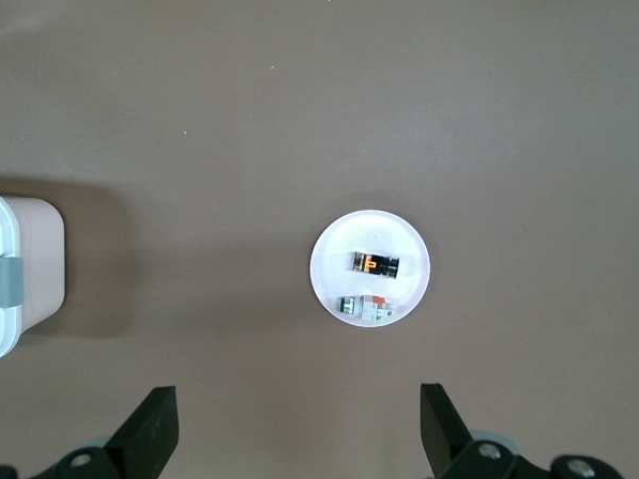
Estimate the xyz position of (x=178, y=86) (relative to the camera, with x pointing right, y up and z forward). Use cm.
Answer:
(-21.7, 23.6, 63.7)

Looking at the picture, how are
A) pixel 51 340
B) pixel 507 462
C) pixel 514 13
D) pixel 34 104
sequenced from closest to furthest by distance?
pixel 507 462
pixel 514 13
pixel 34 104
pixel 51 340

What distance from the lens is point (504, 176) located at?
627 mm

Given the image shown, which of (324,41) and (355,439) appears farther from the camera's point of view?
(355,439)

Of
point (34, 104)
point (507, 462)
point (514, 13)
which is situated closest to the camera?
point (507, 462)

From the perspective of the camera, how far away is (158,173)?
2.154 feet

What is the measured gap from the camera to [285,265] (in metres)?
0.665

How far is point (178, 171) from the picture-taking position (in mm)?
654

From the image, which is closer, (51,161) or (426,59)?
(426,59)

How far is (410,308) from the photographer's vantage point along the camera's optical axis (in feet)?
2.120

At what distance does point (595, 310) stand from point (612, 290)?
0.041 metres

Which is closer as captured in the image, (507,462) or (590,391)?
(507,462)

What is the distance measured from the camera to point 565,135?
0.613 metres

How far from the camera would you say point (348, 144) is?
2.082 feet

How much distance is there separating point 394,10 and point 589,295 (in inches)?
20.95

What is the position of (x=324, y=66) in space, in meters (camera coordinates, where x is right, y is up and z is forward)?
(0.008, 0.259, 0.621)

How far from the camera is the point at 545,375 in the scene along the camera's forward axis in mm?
663

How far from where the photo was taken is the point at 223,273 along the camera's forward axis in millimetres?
672

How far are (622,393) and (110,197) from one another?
2.915 feet

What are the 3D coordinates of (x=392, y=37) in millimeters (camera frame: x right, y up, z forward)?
(108, 299, 610)

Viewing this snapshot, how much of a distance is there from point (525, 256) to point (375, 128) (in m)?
0.307

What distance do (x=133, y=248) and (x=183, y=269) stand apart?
8.9 cm

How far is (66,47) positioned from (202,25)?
0.216m
